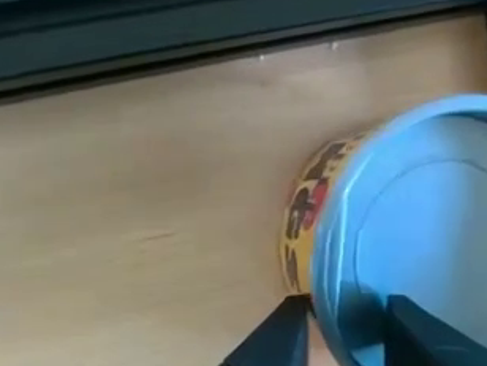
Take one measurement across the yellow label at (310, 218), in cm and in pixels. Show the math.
True size ≈ 3.4 cm
Edges: (286, 280), (340, 142)
Size in pixels = √((340 - 286)² + (280 - 142)²) = 148 px
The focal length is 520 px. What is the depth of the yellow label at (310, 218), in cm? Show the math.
Distance from the camera = focal length · true size / size in pixels = 520 · 3.4 / 148 = 11.9 cm
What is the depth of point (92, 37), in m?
0.10
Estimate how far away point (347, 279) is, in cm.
10.4
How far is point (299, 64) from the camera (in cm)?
12.6
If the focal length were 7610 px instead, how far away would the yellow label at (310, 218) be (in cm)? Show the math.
Distance from the camera = focal length · true size / size in pixels = 7610 · 3.4 / 148 = 174.8 cm
